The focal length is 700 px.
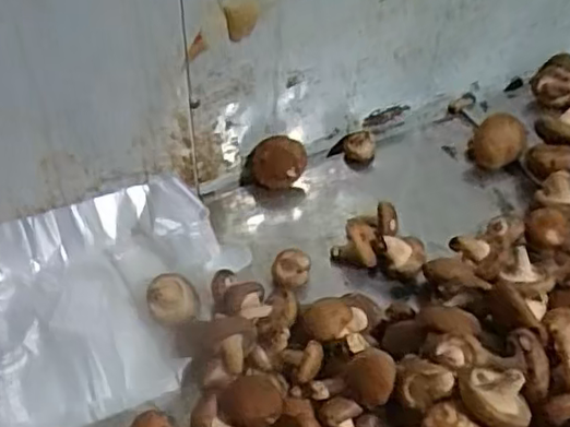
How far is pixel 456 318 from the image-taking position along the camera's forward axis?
0.57 meters

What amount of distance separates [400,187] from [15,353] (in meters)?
0.44

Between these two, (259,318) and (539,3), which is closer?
(259,318)

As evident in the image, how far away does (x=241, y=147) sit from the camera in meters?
0.74

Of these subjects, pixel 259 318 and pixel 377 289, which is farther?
pixel 377 289

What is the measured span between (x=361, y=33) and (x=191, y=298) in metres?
0.30

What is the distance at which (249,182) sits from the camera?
75.6 centimetres

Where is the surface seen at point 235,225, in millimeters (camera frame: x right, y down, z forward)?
(-53, 13, 748)

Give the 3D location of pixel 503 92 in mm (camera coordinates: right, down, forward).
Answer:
(250, -140, 833)

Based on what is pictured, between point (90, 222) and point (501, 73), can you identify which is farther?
point (501, 73)

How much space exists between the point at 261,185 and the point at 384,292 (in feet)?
0.57

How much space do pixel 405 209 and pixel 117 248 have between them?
0.32 meters

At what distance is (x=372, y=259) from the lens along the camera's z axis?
66.5 centimetres

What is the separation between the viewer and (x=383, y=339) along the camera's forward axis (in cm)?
63.2

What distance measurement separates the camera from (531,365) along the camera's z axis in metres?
0.53

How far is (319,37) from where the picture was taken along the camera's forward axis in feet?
2.15

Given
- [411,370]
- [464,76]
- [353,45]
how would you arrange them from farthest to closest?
[464,76] → [353,45] → [411,370]

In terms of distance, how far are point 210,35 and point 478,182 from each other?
1.158 feet

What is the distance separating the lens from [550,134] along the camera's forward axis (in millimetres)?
743

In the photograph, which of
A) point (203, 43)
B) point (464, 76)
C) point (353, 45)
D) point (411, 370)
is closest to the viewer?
point (411, 370)

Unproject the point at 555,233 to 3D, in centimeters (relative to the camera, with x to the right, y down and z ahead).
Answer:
(25.2, 1.8, 68.6)

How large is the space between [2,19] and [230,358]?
0.33 m

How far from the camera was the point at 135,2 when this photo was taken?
0.55 metres
